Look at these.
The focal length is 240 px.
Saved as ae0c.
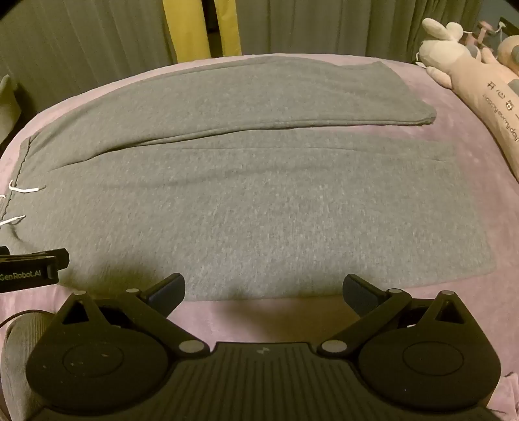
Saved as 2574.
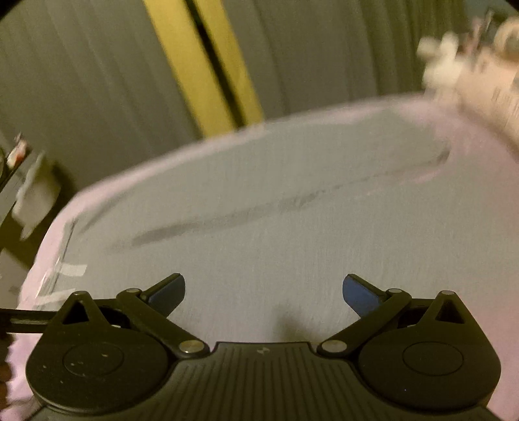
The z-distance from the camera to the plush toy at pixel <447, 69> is 449 millimeters.
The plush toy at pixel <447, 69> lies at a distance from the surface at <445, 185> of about 469 millimeters.
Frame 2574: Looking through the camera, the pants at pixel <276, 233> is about 344 millimeters away.
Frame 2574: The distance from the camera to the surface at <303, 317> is 262 millimeters.
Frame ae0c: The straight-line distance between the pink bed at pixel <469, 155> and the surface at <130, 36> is 1491 millimeters.
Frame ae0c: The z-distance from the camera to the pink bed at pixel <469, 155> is 341 millimeters.
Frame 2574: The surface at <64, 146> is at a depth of 1276 millimeters.
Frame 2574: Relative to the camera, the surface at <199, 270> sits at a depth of 343 millimeters.
